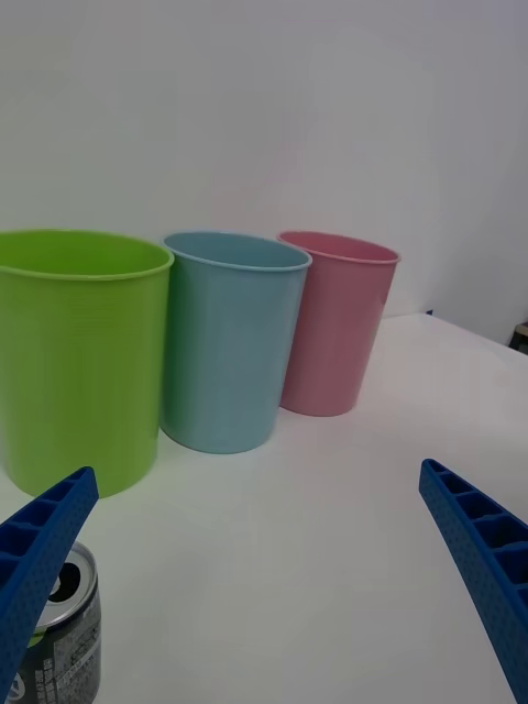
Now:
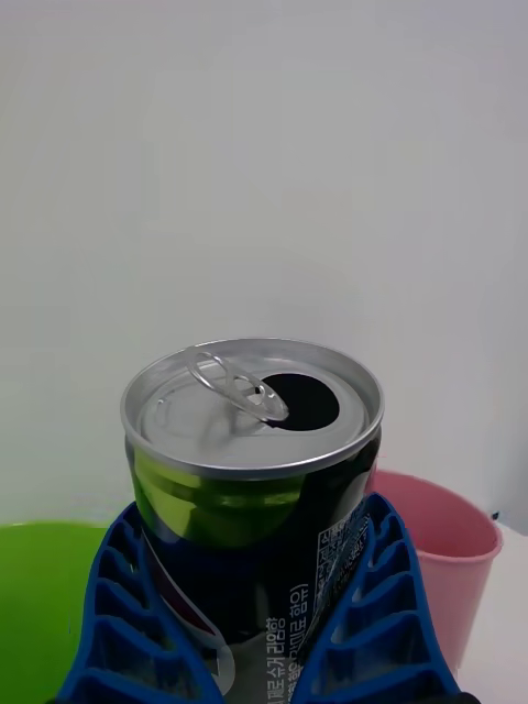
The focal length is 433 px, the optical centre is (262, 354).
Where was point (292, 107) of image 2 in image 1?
out of view
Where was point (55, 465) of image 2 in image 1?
[70, 213]
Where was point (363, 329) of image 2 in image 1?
[313, 118]
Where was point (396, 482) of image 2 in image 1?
[335, 240]
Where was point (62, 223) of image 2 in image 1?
out of view
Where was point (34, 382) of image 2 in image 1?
[46, 139]
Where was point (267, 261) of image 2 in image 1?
[226, 42]
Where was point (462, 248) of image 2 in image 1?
[406, 43]
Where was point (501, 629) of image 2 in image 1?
[414, 365]
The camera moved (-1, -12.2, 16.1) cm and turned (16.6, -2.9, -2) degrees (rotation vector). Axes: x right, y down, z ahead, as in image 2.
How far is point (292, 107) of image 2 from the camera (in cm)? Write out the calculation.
In image 1: out of view, so can't triangulate
Depth ≈ 44.9 cm
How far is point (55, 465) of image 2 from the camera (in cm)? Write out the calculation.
In image 1: (70, 213)
Lens distortion: small
Without the rotation = (70, 213) rotated by (-16.6, 2.9, 2) degrees = (107, 339)
Parallax in y = 339 - 465 = -126 px
Pixels from centre = 339 - 354 = -15 px
Depth = (focal length · move down - pixels from centre · move ahead) / parallax = (433 · (-12.2) - (-15) · 16.1) / (-126) = (-5282.6 - (-241.5)) / (-126) = -5041.1 / (-126) = 40.0 cm
